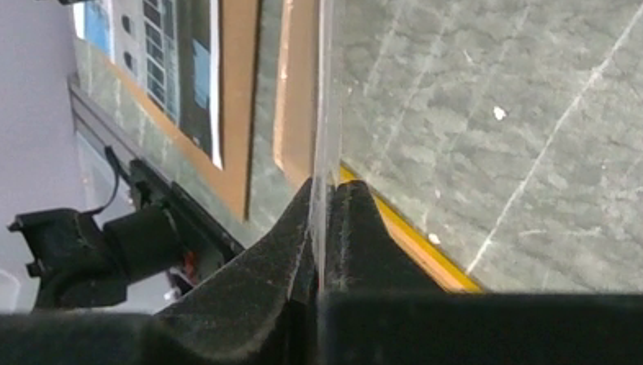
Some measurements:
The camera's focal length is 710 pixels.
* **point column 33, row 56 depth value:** 831 mm.
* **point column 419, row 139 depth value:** 371 mm.
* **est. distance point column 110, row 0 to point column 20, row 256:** 246 mm.
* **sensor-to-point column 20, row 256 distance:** 593 mm.
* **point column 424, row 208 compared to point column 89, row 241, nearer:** Point column 424, row 208.
